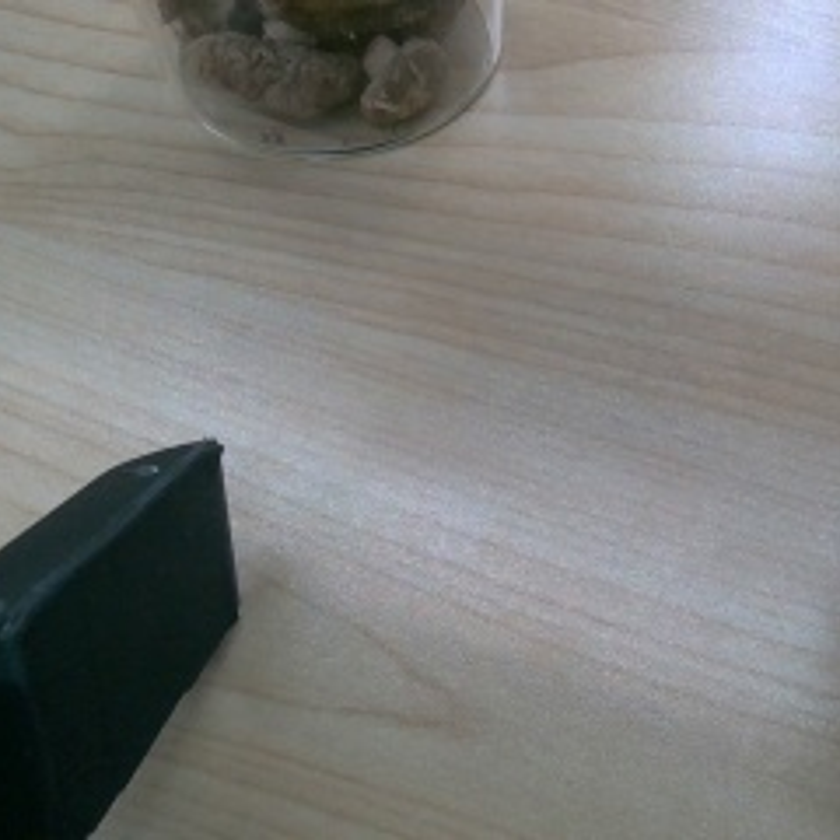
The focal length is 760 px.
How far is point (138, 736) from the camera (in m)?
0.068
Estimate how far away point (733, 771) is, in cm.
8.8
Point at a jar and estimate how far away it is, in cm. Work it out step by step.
Pixel: (316, 78)
Edges: (176, 77), (488, 77)
Apparent size = 488 - 176 = 312 px
Physical size ~ 5.4 cm
Depth = focal length * physical size / apparent size = 760 * 5.4 / 312 = 13.2 cm
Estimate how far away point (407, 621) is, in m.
0.096
